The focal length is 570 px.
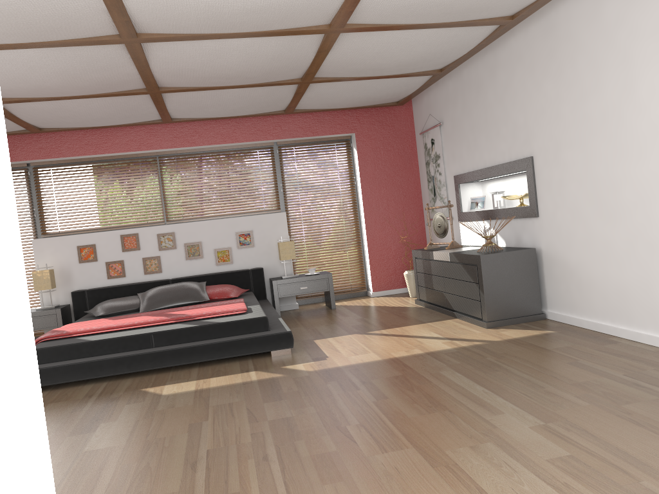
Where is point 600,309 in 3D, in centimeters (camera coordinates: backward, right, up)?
(-413, 196, -45)

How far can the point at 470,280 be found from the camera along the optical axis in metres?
4.93

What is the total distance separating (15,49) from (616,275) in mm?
4292

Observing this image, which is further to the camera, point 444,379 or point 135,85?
point 135,85

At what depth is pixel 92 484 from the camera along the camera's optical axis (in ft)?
8.10

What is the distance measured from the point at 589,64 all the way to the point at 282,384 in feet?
9.90

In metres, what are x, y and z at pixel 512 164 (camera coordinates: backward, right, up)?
(-5.06, 1.62, 0.73)

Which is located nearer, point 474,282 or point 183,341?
point 183,341

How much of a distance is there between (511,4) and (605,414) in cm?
277

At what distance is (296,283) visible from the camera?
6.58 meters

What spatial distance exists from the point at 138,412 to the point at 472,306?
9.41 feet

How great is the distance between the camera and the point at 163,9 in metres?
3.30

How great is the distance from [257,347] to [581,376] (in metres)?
2.37

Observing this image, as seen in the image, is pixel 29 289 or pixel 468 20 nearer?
pixel 468 20

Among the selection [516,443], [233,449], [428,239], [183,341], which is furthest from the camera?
[428,239]

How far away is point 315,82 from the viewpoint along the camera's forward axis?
545 centimetres

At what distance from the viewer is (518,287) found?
475 cm

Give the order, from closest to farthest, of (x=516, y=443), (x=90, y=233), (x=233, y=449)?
(x=516, y=443) < (x=233, y=449) < (x=90, y=233)

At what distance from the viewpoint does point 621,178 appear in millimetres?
3762

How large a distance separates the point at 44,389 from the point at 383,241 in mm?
4301

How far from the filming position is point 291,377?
12.7 feet

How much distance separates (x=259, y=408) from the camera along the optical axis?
3262 mm

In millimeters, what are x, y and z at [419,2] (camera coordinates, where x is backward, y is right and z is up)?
(-3608, 572, 1548)
